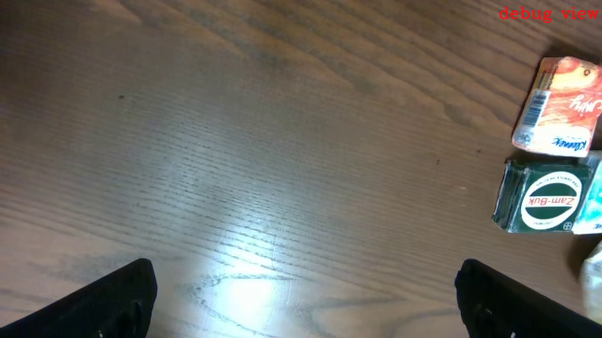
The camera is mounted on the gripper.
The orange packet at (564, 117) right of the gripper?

yes

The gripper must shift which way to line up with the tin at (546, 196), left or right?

right

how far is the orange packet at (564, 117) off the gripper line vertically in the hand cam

5 millimetres up

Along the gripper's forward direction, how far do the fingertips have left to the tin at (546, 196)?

155 millimetres

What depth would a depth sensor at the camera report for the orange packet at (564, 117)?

236 millimetres

